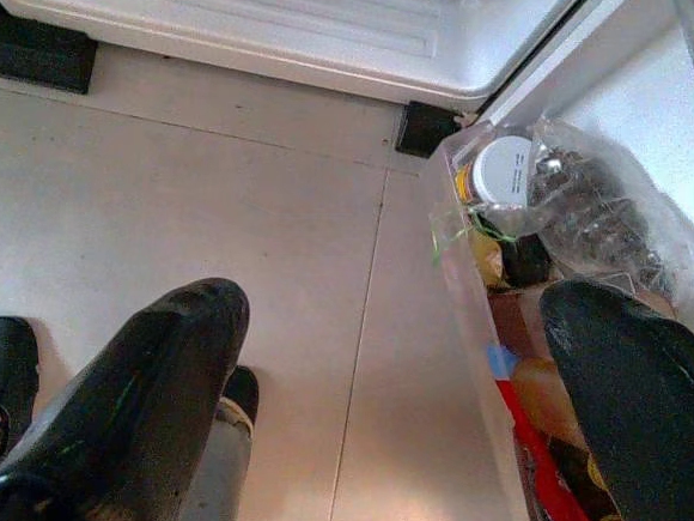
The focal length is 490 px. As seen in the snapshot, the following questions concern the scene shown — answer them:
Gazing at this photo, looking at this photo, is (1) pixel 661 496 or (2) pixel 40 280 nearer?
(1) pixel 661 496

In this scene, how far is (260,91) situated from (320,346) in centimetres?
35.1

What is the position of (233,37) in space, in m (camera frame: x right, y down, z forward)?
(-0.132, -0.261, 0.567)

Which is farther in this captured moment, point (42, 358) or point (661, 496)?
point (42, 358)

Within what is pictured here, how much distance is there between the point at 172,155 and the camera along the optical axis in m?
0.639

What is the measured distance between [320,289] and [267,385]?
5.52 inches

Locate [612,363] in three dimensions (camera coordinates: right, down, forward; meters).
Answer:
(0.044, 0.017, 0.079)

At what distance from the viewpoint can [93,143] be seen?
63.1 centimetres

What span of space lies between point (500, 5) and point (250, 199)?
37.8cm

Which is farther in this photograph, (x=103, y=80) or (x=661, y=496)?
(x=103, y=80)

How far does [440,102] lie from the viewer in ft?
2.037

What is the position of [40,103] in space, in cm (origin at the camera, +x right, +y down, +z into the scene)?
(-39.4, -20.2, 62.9)

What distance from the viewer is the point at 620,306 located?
0.081 m

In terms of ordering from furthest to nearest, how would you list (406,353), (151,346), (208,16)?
(406,353) → (208,16) → (151,346)

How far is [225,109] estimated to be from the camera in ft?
2.131

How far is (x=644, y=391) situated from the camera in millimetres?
71

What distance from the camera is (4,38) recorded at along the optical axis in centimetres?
59.1

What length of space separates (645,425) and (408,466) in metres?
0.619

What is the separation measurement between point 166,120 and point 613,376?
661mm

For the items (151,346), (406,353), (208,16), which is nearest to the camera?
(151,346)

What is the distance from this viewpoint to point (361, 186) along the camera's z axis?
0.661 m

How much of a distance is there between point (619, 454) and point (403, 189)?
602 mm

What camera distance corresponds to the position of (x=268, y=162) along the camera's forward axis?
25.63 inches
